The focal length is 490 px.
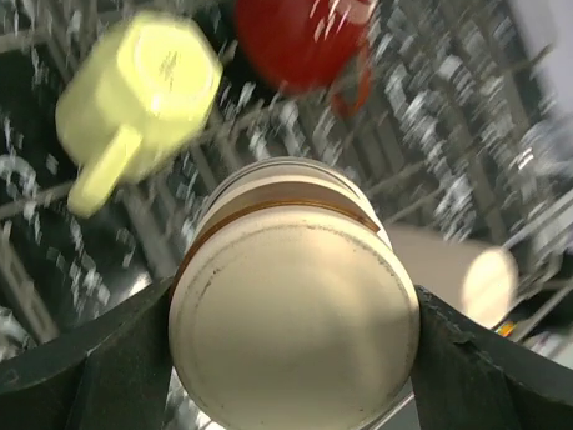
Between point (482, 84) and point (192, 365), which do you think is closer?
point (192, 365)

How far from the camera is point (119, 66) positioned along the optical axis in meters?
0.27

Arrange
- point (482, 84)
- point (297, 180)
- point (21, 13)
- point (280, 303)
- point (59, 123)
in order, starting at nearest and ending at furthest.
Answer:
point (280, 303), point (297, 180), point (59, 123), point (21, 13), point (482, 84)

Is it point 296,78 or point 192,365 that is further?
point 296,78

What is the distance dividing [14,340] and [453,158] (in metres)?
0.50

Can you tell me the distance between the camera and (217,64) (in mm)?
464

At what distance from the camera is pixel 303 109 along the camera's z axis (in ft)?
1.65

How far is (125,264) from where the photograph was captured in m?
0.41

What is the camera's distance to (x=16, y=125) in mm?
380

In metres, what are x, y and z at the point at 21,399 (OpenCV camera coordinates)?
(-0.034, 0.023, 0.061)

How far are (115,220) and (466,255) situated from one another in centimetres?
28.0

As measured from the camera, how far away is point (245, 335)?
0.397ft

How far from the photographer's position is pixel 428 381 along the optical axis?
11.1 centimetres

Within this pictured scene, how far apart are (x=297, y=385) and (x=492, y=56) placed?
25.57 inches

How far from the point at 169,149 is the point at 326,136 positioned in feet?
0.78

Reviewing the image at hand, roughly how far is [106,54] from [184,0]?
0.21 meters

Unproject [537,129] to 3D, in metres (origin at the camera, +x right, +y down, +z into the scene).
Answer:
(0.358, -0.122, 0.683)

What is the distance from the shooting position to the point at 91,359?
8.4 cm

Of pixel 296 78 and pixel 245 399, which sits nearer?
pixel 245 399

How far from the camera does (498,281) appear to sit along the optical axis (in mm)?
360

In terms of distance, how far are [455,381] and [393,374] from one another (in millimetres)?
32

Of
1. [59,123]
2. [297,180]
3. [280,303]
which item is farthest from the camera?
[59,123]

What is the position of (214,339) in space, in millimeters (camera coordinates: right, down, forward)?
(-18, 31, 121)
